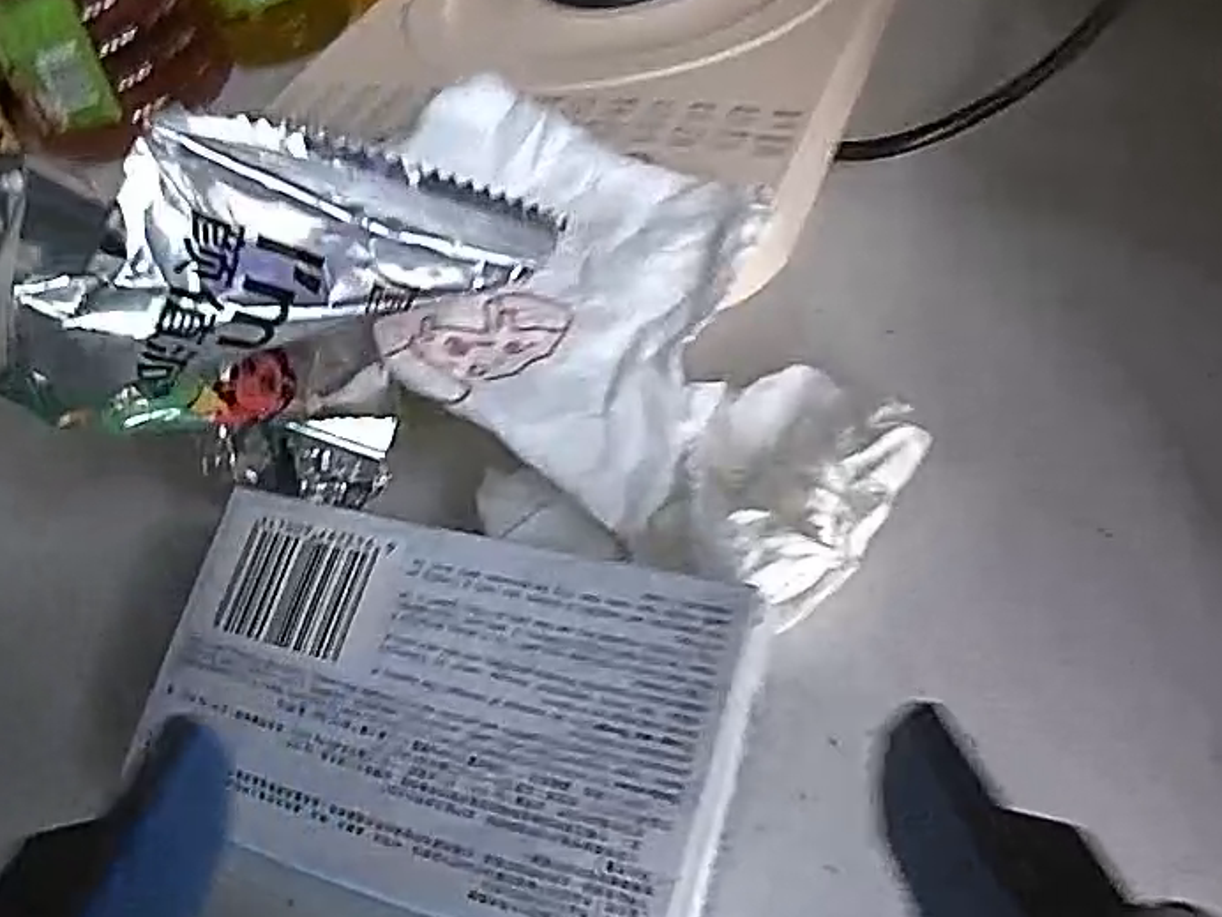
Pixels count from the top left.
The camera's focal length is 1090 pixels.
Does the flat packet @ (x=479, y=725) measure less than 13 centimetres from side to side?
Yes.
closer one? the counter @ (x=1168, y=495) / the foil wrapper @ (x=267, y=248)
The foil wrapper.
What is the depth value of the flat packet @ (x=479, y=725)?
6.6 inches.
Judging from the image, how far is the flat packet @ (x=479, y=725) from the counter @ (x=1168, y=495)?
5.6 inches.
